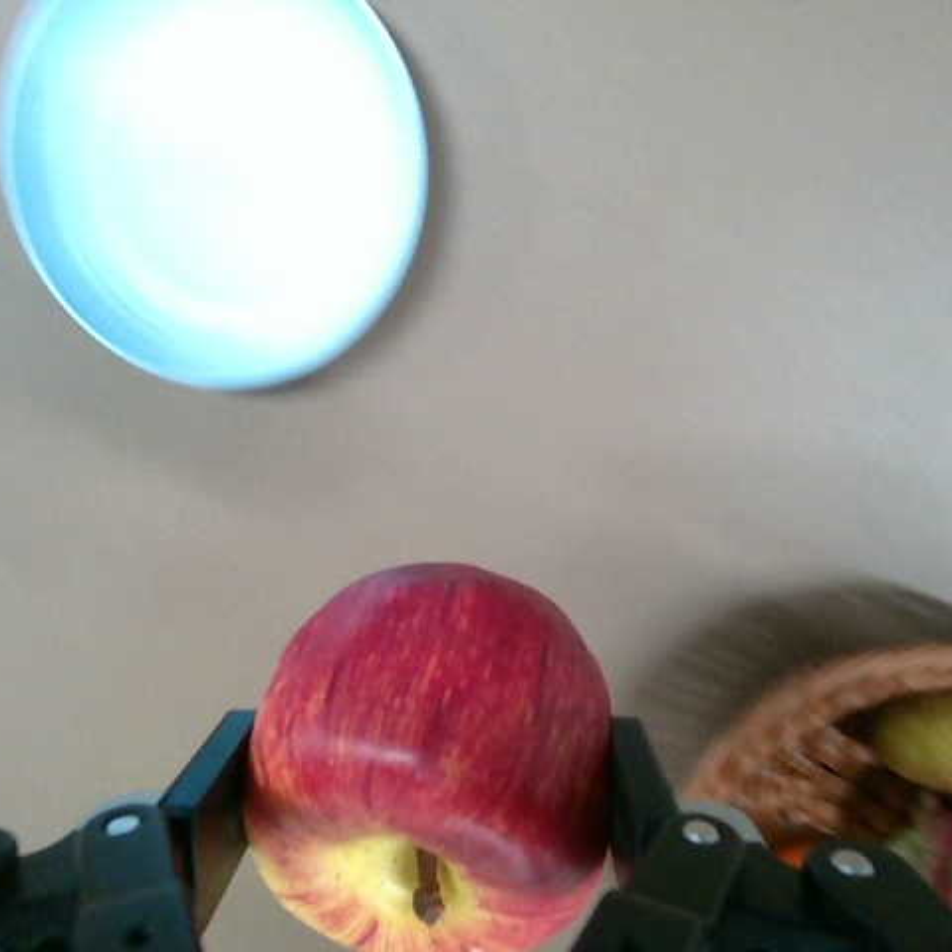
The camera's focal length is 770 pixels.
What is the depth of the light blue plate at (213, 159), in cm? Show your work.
Actual size: about 19.9 cm
Edge pixels: (4, 194), (425, 194)
Size in the image = 425 - 4 = 421 px
Distance = focal length * actual size / size in the image = 770 * 19.9 / 421 = 36.4 cm
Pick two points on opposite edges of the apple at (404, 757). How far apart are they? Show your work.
Actual size: about 6.0 cm
Edge pixels: (251, 755), (606, 760)
Size in the image = sqrt((606 - 251)^2 + (760 - 755)^2) = 355 px
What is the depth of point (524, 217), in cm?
35.8
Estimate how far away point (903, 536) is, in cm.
37.5
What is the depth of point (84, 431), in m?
0.41
